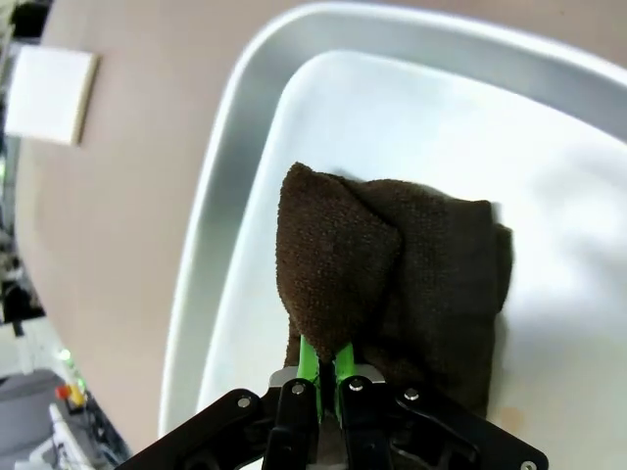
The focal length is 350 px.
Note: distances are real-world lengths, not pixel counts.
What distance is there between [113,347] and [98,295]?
5.8 cm

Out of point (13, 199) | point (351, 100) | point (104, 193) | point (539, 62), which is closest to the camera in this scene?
point (539, 62)

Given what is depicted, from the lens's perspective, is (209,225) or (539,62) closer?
(539,62)

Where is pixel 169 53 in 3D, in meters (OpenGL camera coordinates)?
(-0.113, 0.148, -0.239)

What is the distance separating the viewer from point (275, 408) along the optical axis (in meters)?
0.095

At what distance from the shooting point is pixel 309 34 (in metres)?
0.150

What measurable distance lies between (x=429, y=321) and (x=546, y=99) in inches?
3.78

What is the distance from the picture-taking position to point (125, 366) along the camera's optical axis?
316mm

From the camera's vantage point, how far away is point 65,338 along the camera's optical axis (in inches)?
17.47

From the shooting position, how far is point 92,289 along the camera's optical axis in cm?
34.6

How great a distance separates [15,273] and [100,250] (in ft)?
6.871

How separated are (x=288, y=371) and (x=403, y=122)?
0.110 metres

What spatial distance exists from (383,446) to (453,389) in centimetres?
6.1

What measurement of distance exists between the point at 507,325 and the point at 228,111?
0.532 feet

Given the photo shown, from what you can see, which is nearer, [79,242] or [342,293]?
[342,293]

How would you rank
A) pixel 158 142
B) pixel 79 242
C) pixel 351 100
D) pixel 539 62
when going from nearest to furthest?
1. pixel 539 62
2. pixel 351 100
3. pixel 158 142
4. pixel 79 242

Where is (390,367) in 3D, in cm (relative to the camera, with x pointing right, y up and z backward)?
(2.7, -4.5, -12.1)

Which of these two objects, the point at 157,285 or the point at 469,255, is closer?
the point at 469,255

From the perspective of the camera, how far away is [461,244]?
120 mm

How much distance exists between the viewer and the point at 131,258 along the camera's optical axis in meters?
0.282

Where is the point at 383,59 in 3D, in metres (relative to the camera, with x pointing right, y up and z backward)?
(0.031, 0.082, -0.145)

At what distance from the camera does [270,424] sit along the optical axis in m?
0.091

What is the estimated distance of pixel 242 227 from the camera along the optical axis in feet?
0.654
